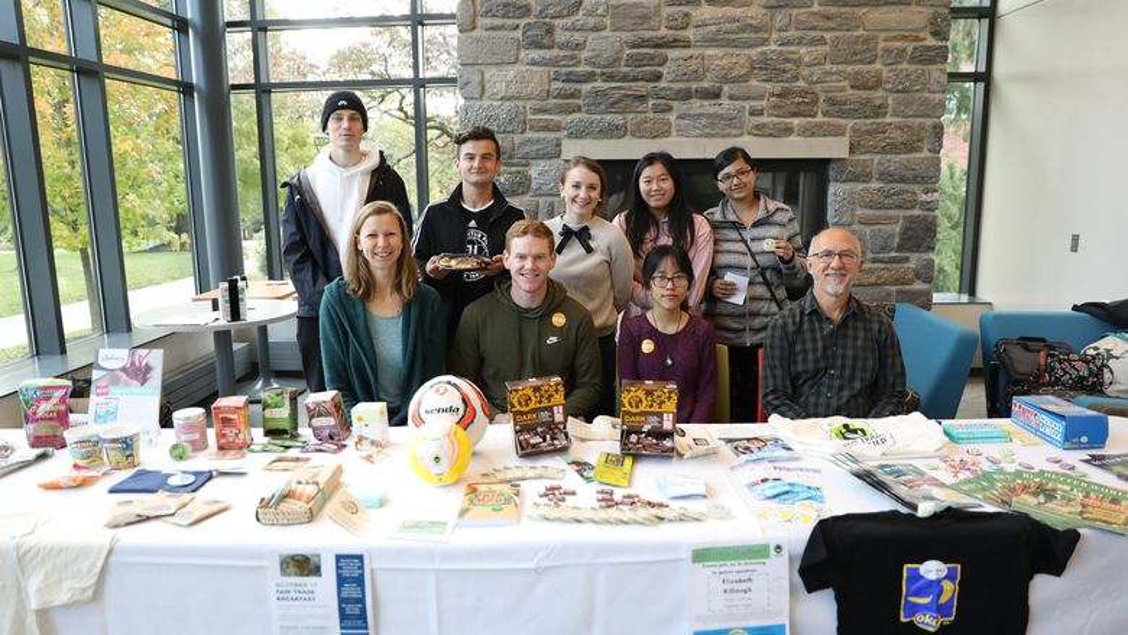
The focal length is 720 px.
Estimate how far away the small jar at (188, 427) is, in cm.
174.6
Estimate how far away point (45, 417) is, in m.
1.769
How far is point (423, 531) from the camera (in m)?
1.378
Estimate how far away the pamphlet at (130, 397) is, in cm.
177.6
